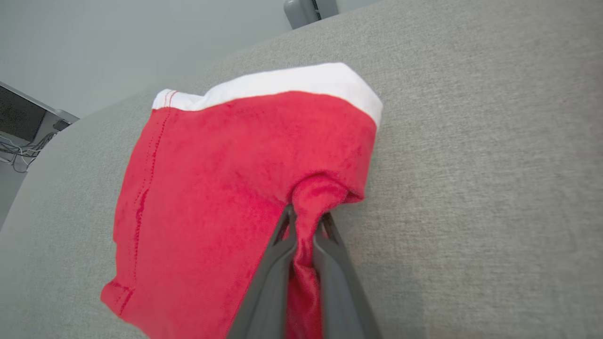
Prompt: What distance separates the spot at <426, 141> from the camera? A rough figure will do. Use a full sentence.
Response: From where the picture was taken, the spot at <426, 141> is about 14 centimetres away.

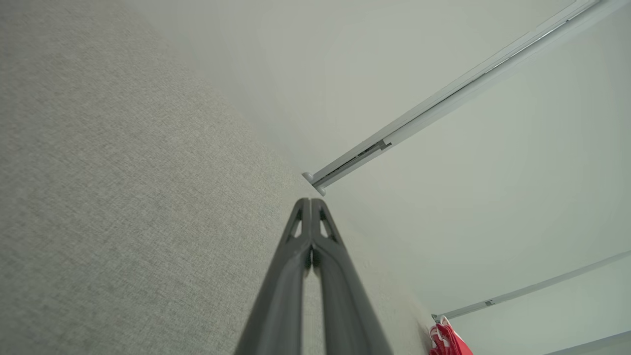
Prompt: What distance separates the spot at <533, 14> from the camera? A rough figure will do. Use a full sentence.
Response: From where the picture was taken, the spot at <533, 14> is about 53 centimetres away.

